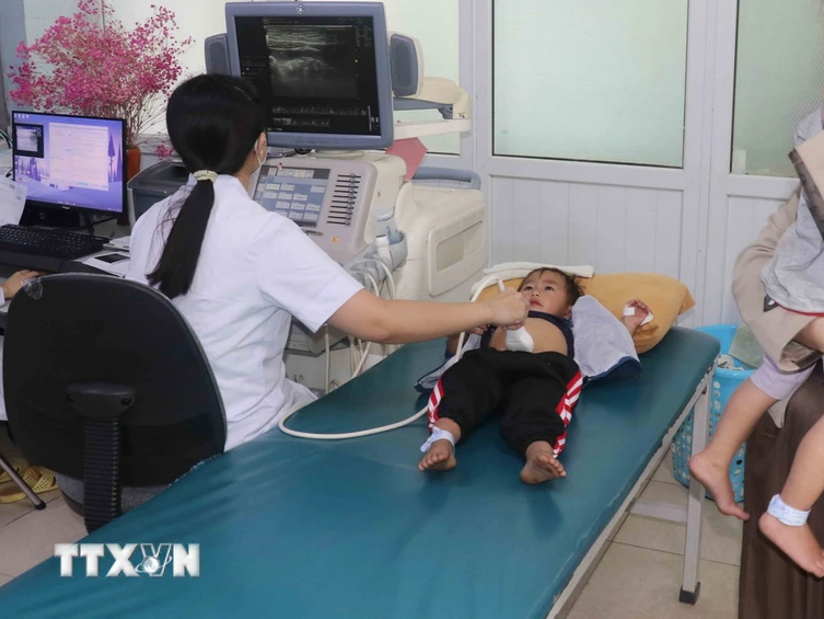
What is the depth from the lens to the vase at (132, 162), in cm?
299.3
